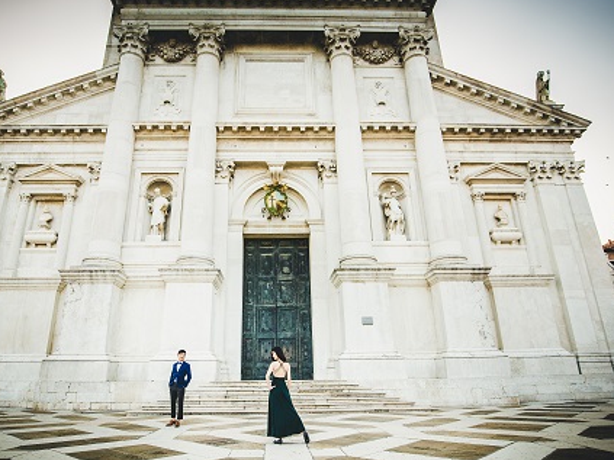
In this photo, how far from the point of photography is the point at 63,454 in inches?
160

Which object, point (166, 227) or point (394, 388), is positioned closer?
point (394, 388)

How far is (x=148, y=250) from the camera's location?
13.1 meters

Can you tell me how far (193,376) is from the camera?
421 inches

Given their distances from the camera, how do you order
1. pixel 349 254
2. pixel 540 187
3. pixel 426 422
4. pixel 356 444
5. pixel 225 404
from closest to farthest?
pixel 356 444 < pixel 426 422 < pixel 225 404 < pixel 349 254 < pixel 540 187

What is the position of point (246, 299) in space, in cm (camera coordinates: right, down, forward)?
(-216, 244, 1375)

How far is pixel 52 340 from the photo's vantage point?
12.3 meters

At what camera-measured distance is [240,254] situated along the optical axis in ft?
45.9

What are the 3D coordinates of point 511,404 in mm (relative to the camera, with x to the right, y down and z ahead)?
(5341, 4596, 10841)

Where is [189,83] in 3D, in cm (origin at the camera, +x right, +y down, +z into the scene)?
(-470, -580, 1565)

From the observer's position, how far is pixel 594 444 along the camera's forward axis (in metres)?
4.78

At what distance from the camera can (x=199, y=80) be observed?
14825 mm

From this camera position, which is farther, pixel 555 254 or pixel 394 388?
pixel 555 254

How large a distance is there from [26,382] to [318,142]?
12.4 m

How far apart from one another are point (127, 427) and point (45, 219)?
33.0 ft

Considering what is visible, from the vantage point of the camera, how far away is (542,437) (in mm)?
5324

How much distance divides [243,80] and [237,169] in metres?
3.94

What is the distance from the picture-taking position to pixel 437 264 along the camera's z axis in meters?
12.9

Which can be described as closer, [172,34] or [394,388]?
[394,388]

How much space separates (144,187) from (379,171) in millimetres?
8642

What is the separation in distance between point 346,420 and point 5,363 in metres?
10.8

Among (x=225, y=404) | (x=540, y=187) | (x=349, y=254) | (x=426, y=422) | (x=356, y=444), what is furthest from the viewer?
(x=540, y=187)

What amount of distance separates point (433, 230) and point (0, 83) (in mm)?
17417
